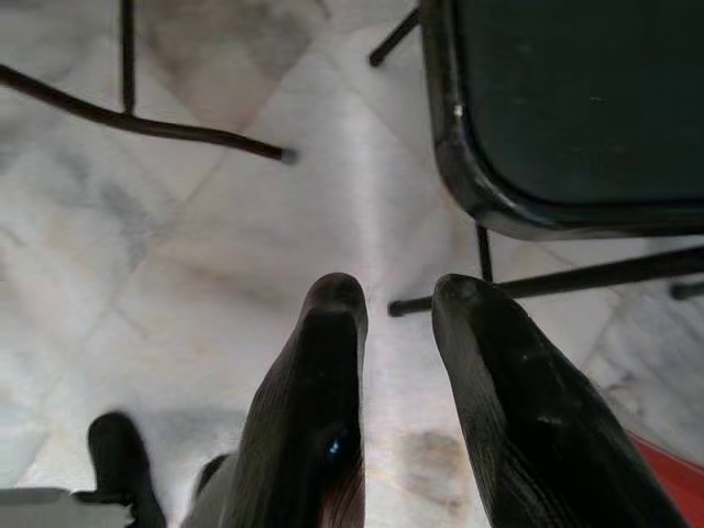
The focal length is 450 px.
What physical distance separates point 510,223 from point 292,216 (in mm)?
462

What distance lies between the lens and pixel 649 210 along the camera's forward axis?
269 mm

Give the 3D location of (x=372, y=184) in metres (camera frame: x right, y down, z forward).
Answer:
(0.032, -0.118, 0.710)

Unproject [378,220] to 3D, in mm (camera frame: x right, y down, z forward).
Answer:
(41, -59, 701)

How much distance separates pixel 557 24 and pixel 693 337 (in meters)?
0.617

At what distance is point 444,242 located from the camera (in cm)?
69.4

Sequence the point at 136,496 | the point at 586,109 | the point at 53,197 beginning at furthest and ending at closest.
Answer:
the point at 53,197 → the point at 136,496 → the point at 586,109

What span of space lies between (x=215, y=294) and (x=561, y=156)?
1.784 feet

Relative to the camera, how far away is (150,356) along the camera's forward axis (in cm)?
66.7

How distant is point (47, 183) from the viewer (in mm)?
723

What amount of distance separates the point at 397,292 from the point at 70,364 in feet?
1.661

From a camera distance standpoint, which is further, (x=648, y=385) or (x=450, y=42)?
(x=648, y=385)

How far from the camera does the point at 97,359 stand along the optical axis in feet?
2.192

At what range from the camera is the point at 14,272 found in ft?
2.281

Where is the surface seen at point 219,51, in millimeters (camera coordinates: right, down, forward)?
(-235, -367, 784)

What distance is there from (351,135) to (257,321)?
33.2 cm

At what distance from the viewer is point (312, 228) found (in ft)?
2.292

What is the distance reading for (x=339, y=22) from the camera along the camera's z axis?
2.526 ft

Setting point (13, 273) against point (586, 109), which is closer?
point (586, 109)

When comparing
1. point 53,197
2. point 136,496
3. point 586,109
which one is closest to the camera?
point 586,109

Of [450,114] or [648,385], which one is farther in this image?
[648,385]

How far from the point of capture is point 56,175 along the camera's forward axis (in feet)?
2.380

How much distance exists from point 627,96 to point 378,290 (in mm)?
452
